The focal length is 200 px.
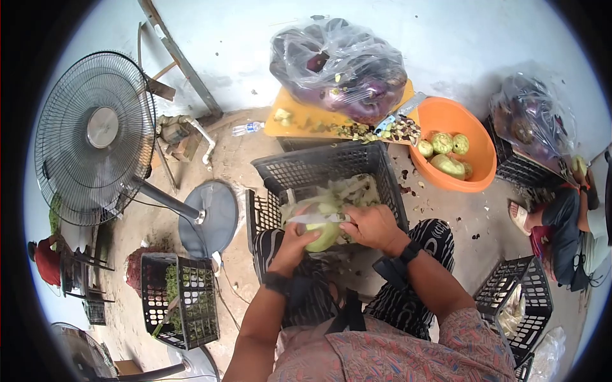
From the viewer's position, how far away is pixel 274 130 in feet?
2.25

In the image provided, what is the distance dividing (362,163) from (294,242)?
1.670 ft

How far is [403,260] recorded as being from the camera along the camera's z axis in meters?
0.33

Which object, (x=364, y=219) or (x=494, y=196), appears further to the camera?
(x=494, y=196)

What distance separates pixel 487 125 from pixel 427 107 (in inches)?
17.56

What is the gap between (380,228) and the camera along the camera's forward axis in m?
0.36

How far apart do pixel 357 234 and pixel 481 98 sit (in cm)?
109.0

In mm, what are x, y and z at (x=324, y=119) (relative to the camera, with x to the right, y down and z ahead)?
(4, -305, 673)

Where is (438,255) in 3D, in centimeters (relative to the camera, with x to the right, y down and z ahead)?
(23.3, 10.8, 33.8)

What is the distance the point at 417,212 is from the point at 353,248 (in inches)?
13.16

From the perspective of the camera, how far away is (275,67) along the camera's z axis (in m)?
0.51

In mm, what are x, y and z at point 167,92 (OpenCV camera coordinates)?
(-934, -660, 748)

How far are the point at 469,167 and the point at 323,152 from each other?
741 millimetres

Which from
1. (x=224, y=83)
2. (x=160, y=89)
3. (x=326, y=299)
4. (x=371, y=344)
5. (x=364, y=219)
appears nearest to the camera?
(x=371, y=344)

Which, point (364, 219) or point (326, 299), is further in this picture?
point (326, 299)

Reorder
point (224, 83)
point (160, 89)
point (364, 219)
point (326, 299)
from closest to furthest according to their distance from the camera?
point (364, 219) < point (326, 299) < point (160, 89) < point (224, 83)

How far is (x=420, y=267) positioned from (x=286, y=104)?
73.8cm

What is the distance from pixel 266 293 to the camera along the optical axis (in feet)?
1.14

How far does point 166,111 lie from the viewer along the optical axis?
1119mm

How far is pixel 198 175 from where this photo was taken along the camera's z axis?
3.386ft

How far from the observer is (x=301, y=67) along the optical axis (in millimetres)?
431

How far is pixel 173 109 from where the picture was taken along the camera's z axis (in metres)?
1.11
